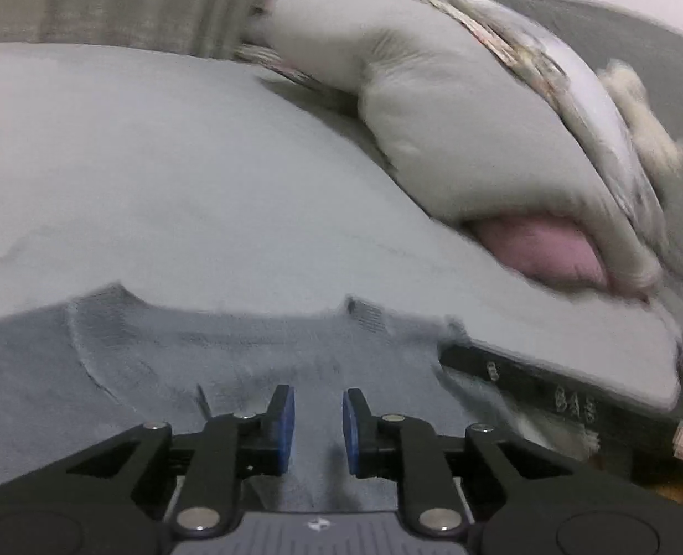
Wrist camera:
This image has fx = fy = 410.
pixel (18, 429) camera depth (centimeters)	12.2
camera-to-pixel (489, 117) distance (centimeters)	48.6
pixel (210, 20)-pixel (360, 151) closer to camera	pixel (360, 151)
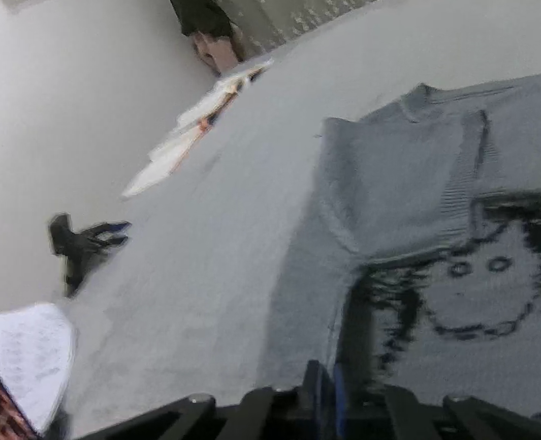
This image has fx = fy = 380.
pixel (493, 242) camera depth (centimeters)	17.7
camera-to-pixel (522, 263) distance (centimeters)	15.6
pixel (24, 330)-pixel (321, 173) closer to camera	pixel (321, 173)
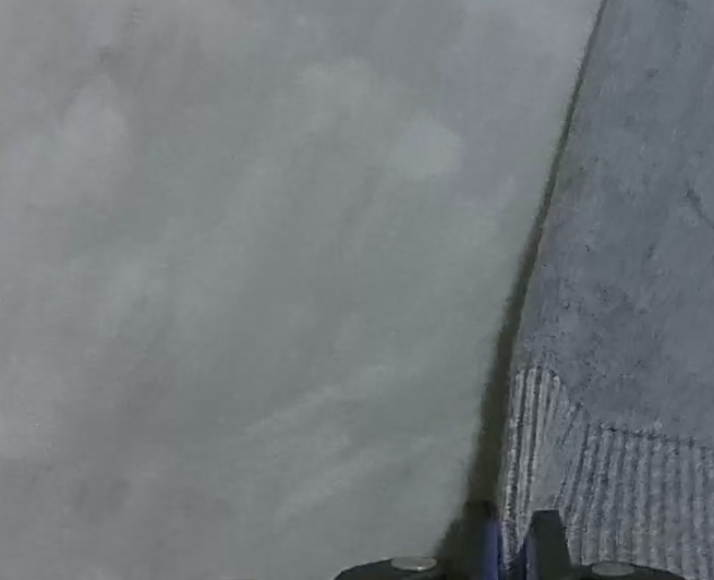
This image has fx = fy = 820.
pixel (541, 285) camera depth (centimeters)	18.1
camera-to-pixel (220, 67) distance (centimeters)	18.6
